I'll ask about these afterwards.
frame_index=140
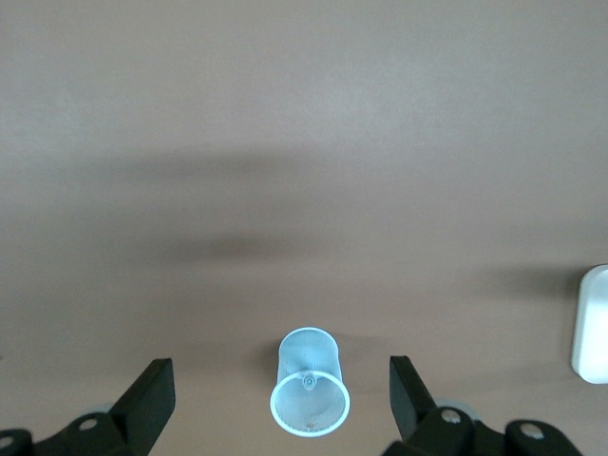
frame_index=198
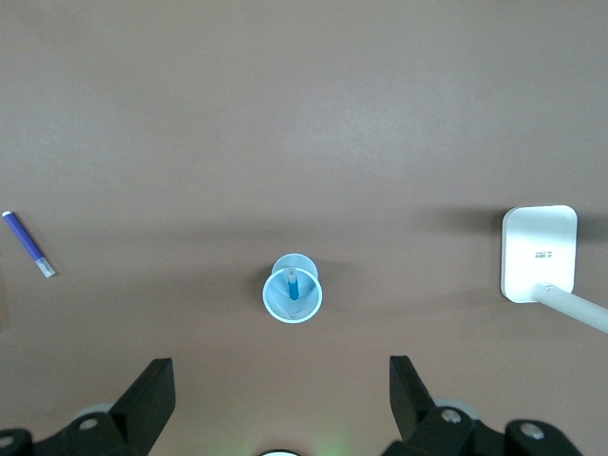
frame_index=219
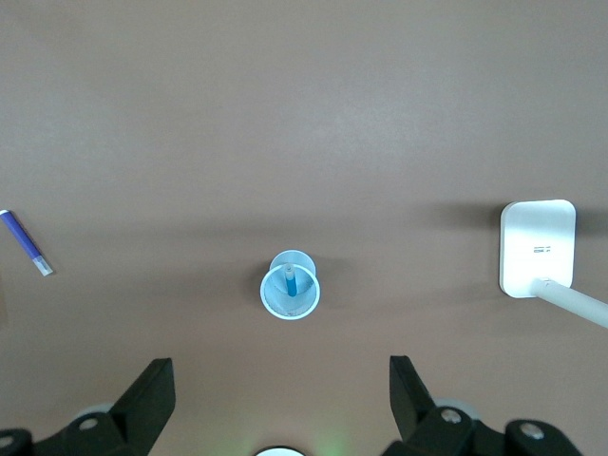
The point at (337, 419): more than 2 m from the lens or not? nope
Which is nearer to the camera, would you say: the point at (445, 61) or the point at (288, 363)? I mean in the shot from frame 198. That would be the point at (445, 61).
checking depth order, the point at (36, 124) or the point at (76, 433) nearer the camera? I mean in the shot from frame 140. It looks like the point at (76, 433) is nearer.
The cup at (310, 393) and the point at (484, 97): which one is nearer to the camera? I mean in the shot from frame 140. The point at (484, 97) sits closer.
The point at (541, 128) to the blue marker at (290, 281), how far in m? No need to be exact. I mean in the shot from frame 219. Roughly 0.49 m.
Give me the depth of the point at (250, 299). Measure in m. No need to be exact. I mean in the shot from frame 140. Roughly 0.48 m.
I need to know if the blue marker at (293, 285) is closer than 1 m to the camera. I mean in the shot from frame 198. yep
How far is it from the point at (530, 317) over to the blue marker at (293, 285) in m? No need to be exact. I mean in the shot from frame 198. Just about 0.43 m.
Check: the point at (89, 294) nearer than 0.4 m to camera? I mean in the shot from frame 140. nope
